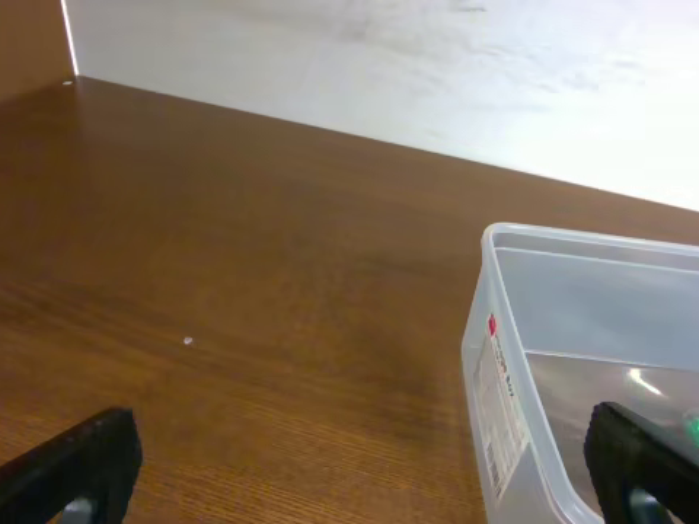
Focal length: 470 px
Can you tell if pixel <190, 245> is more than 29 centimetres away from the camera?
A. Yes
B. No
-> A
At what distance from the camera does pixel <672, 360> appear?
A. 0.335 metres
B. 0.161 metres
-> A
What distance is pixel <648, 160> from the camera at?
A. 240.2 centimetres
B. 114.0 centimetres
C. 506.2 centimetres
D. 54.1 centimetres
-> D
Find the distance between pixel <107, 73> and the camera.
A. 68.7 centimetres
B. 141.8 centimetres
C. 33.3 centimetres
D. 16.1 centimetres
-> A
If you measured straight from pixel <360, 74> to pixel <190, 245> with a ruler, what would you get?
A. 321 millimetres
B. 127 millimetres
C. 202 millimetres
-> A
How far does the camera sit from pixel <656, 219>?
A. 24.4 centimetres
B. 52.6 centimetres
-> B
